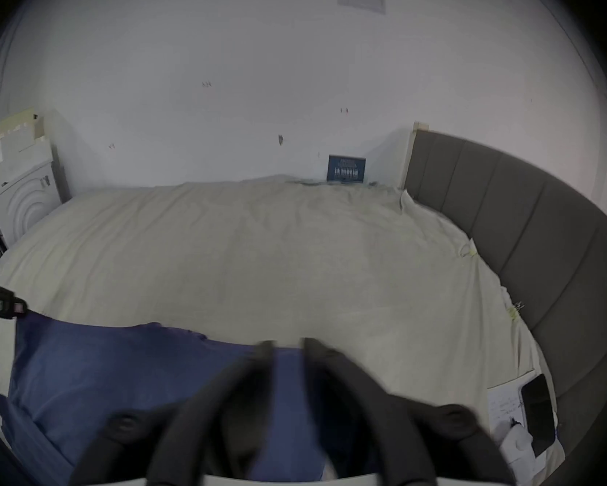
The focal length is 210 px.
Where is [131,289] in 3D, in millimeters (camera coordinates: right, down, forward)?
(-327, 86, 296)

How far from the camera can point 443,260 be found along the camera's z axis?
409 millimetres

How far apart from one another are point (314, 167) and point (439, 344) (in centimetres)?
86.6

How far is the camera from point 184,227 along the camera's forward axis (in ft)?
1.61

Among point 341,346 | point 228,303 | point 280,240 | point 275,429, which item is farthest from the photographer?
point 280,240

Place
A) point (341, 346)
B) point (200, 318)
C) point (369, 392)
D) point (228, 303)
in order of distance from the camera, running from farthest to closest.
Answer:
point (228, 303), point (200, 318), point (341, 346), point (369, 392)

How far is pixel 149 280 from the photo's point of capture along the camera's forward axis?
0.32 meters

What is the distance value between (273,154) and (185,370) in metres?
0.89

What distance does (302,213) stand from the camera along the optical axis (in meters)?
0.58

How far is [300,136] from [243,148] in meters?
0.26

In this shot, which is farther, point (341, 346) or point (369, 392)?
point (341, 346)

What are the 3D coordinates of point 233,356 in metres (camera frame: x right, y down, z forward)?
(-0.084, 0.137, 0.216)

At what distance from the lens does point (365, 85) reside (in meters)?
0.72

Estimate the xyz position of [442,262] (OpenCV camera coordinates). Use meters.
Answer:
(0.317, 0.040, 0.402)

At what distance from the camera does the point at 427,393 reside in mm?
189

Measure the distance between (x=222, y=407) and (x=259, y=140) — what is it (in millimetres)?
967

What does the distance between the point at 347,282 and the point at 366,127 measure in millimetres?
791

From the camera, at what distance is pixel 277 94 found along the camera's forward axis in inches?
29.28

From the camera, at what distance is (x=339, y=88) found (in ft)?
2.41

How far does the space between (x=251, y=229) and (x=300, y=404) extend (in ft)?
1.30

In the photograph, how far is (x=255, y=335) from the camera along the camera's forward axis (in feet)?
0.86

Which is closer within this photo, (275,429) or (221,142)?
(275,429)

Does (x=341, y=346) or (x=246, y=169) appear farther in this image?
(x=246, y=169)
